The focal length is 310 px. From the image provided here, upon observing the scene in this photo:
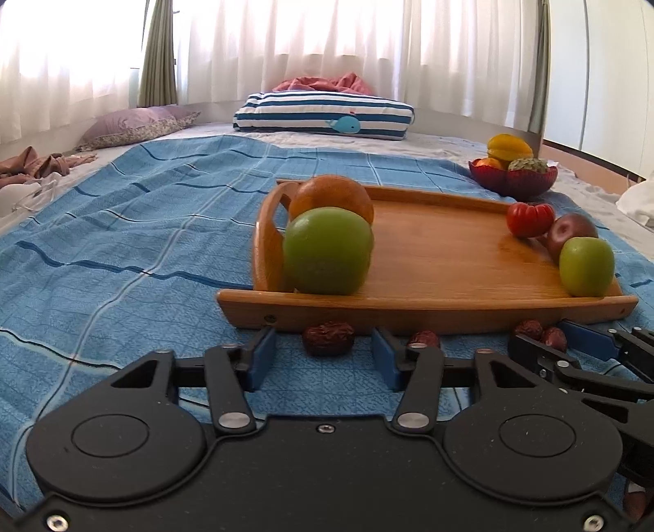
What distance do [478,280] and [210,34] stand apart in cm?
191.6

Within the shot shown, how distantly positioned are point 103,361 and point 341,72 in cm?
178.1

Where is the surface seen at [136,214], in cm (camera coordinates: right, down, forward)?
(-23.5, -5.4, 32.2)

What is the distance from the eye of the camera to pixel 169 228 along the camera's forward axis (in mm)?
282

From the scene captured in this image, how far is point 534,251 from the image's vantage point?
0.296 metres

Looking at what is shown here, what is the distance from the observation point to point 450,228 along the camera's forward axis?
335 millimetres

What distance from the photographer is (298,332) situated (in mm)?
181

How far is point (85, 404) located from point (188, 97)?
1.946 m

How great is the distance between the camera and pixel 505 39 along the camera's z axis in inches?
49.44

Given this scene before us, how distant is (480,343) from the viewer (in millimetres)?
179

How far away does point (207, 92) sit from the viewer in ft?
5.008

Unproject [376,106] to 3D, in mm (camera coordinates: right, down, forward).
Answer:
(194, -589, 1077)

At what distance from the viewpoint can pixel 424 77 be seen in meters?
1.473

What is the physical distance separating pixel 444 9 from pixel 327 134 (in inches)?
46.57

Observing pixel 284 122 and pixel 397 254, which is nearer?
pixel 397 254

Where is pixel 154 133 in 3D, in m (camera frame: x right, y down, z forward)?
(-0.782, -0.564, 1.145)

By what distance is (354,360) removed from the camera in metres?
0.163

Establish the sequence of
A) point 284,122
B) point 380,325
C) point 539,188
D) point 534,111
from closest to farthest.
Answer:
point 380,325 < point 539,188 < point 284,122 < point 534,111

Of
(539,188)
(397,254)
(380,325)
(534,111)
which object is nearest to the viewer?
(380,325)

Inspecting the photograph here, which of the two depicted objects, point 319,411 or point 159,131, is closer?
point 319,411

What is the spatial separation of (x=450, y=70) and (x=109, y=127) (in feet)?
5.953

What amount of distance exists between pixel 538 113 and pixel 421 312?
6.560ft

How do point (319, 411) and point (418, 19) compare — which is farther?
point (418, 19)
